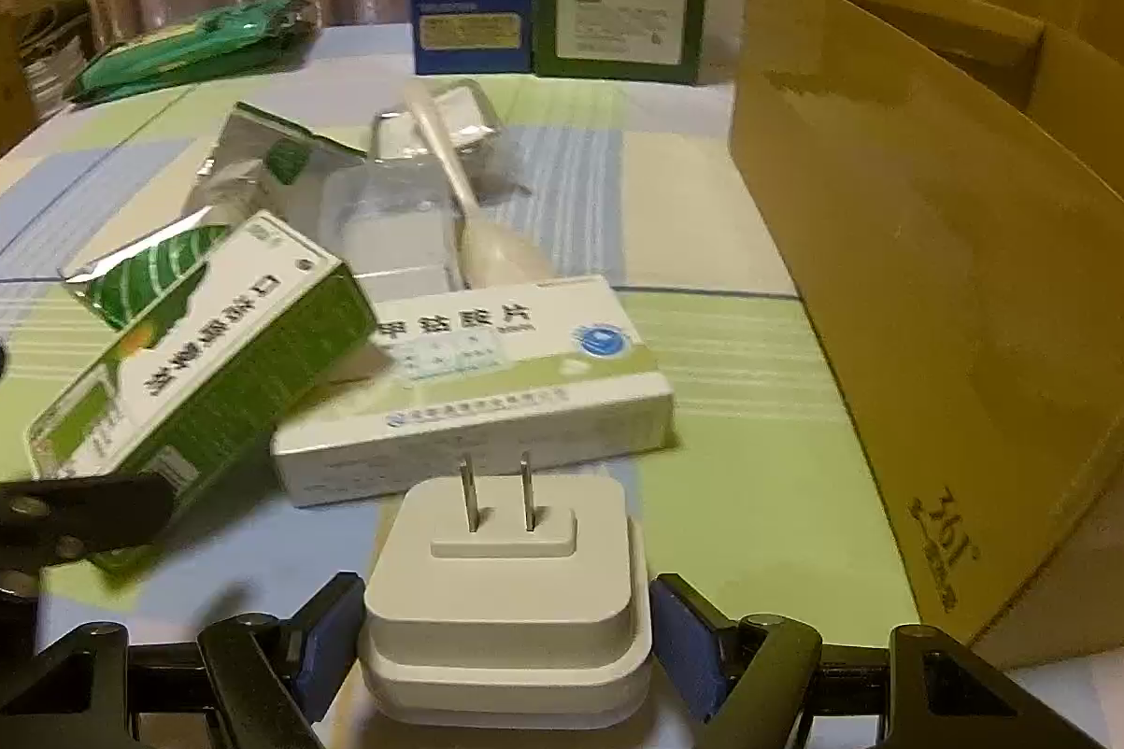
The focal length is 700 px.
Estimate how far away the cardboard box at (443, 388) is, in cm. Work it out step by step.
Real size ≈ 11.2 cm
Opposite edges: (297, 412), (652, 354)
Size in pixels = √((652 − 297)² + (412 − 354)²) = 360 px
Distance from the camera = focal length × real size ÷ size in pixels = 700 × 11.2 ÷ 360 = 21.8 cm
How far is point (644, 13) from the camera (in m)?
0.438
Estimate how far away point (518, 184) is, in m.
0.355
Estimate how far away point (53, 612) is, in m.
0.177
